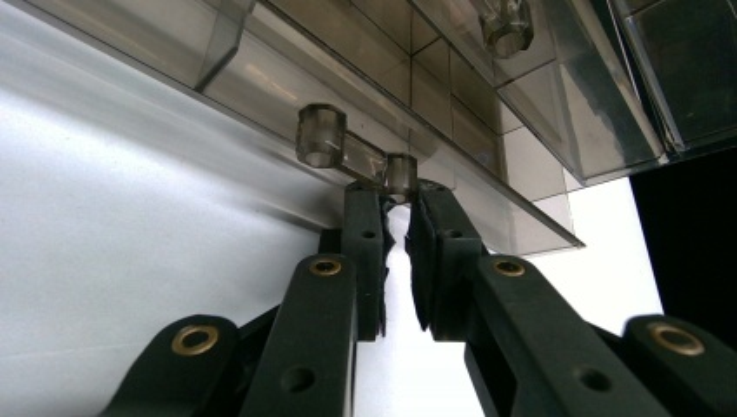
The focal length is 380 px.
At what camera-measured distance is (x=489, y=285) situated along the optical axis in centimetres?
6.1

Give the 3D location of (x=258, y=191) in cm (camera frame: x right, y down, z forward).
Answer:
(-2.6, -0.4, 8.8)

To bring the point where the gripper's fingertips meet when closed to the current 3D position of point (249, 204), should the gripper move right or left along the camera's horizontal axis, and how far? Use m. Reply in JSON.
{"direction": "left", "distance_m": 0.036}

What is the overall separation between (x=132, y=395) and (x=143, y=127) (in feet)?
0.168

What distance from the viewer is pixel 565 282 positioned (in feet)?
0.727

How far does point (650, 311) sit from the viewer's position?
391 millimetres

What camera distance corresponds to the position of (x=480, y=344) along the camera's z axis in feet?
0.224

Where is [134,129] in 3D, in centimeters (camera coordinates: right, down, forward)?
(-4.5, -1.5, 7.2)

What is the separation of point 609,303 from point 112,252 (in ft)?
1.049

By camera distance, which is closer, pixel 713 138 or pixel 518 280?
pixel 518 280

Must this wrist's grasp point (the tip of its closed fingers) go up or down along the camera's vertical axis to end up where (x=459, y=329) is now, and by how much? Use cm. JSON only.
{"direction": "down", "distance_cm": 1.7}

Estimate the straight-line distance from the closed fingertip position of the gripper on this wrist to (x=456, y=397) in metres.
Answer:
0.056

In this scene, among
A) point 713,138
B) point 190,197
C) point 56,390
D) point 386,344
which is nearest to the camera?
point 56,390

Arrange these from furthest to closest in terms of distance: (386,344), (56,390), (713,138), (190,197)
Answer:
1. (713,138)
2. (386,344)
3. (190,197)
4. (56,390)

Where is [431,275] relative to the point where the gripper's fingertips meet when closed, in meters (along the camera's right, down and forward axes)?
(0.003, 0.006, -0.038)

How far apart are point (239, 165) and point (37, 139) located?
35 millimetres

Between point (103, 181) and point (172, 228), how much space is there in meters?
0.014

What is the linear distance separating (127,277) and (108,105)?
32mm

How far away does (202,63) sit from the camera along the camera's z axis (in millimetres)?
79

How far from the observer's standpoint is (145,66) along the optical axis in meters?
0.076

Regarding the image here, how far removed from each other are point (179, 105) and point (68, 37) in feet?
0.068

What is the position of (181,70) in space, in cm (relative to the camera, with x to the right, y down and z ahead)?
(-3.9, -2.9, 7.8)

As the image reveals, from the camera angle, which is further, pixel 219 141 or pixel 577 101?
pixel 577 101

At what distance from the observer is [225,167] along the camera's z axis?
0.083 meters

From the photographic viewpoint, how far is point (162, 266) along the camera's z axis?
69mm

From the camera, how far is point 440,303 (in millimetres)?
75
